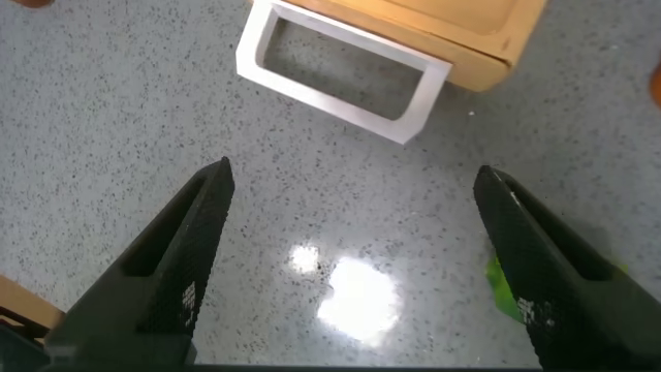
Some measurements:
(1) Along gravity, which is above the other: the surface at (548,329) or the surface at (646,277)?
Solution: the surface at (548,329)
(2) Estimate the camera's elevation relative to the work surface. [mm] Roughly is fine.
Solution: roughly 274 mm
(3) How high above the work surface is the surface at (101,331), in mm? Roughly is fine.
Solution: roughly 225 mm
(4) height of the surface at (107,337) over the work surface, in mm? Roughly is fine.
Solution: roughly 225 mm
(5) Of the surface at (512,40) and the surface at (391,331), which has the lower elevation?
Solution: the surface at (391,331)
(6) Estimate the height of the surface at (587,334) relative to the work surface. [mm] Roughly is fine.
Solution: roughly 201 mm
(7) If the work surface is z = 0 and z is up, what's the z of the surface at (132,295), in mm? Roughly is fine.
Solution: roughly 217 mm
